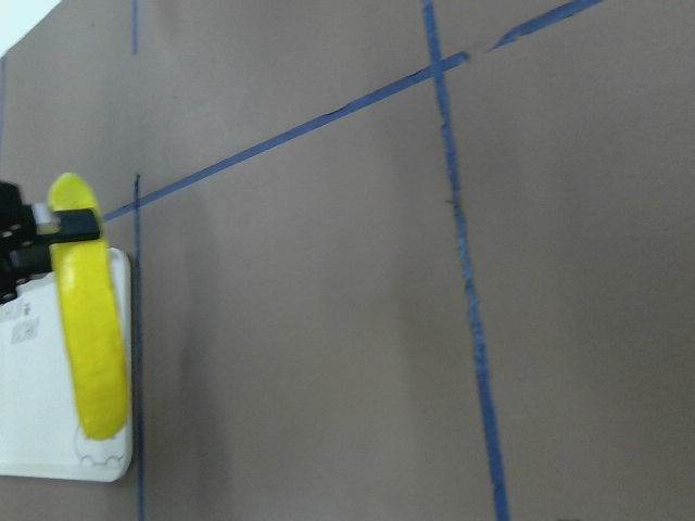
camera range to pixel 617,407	30.3 centimetres
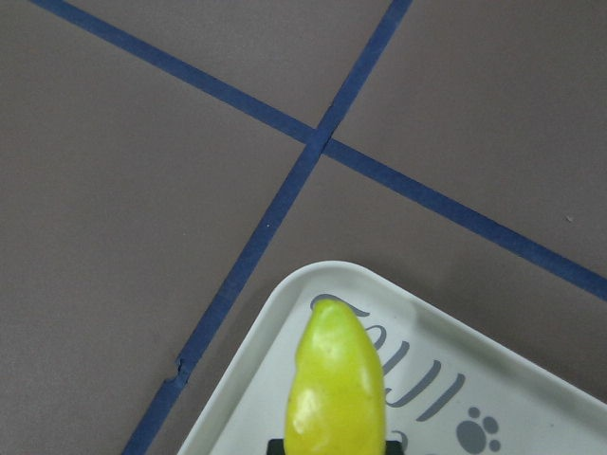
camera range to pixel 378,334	20.8 centimetres
